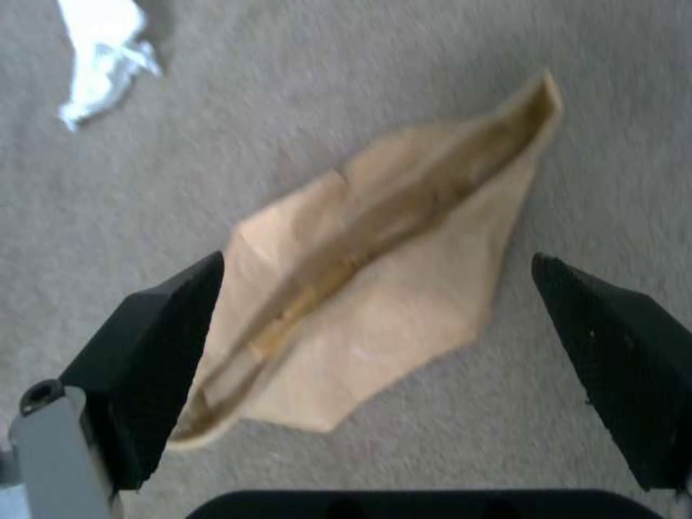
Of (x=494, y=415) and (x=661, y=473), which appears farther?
(x=494, y=415)

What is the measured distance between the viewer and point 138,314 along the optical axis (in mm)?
86

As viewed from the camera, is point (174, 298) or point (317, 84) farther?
point (317, 84)

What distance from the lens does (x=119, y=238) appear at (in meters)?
0.241

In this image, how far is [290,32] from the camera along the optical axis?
21.6 centimetres

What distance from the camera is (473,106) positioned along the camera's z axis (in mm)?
183

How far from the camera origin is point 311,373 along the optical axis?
0.184 metres

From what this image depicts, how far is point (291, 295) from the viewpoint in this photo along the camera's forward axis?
189 millimetres

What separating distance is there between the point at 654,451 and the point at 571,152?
129 mm

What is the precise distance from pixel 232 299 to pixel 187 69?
0.411ft

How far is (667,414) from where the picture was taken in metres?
0.070

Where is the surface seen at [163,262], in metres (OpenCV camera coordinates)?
(-0.124, 0.003, 0.231)

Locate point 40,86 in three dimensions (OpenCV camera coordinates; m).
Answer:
(-0.247, -0.102, 0.277)

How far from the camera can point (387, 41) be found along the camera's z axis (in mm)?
197

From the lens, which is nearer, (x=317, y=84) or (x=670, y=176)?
(x=670, y=176)

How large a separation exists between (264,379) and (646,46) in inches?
8.74

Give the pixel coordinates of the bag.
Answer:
[375, 274]
